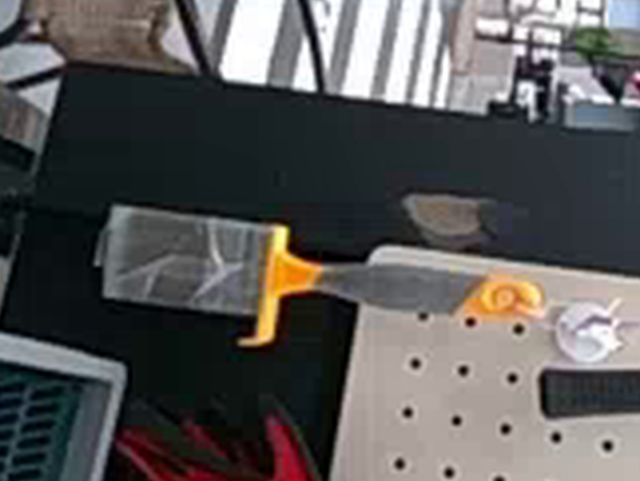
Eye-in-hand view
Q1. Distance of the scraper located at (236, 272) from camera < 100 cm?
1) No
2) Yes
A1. 2

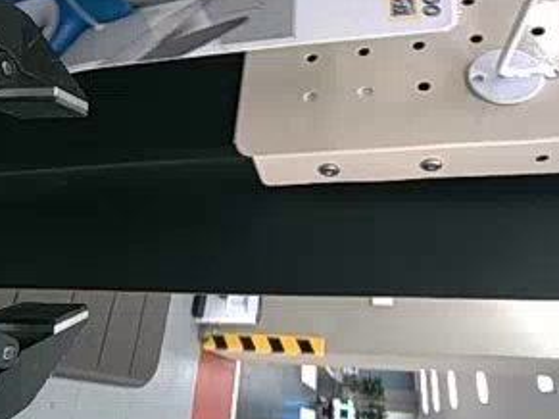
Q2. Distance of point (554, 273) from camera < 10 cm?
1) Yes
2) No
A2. 2

